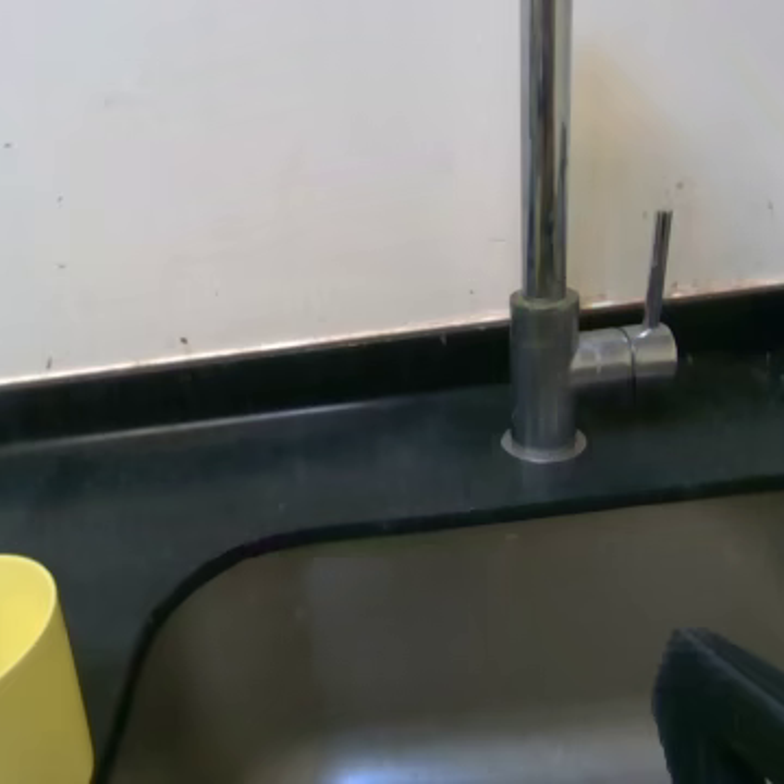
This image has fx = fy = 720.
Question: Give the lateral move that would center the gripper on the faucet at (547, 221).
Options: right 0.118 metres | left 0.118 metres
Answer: right 0.118 metres

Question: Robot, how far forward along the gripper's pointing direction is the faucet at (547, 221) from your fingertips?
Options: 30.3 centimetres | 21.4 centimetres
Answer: 30.3 centimetres

